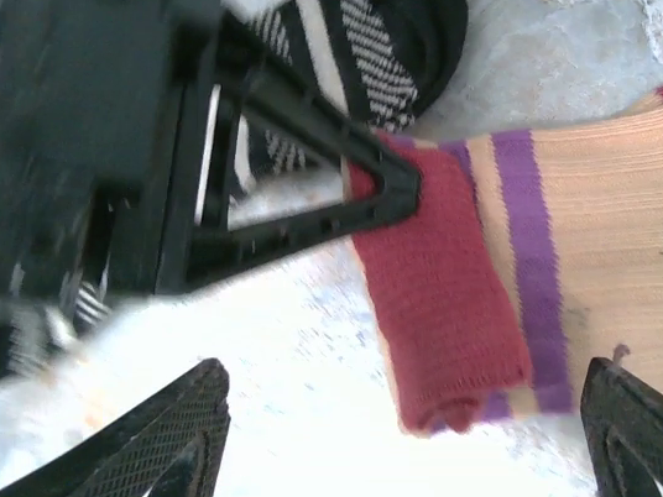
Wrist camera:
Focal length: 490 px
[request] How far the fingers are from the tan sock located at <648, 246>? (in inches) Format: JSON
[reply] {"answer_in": 3.6}
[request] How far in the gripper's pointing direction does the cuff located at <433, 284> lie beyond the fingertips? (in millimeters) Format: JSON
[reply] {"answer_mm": 45}
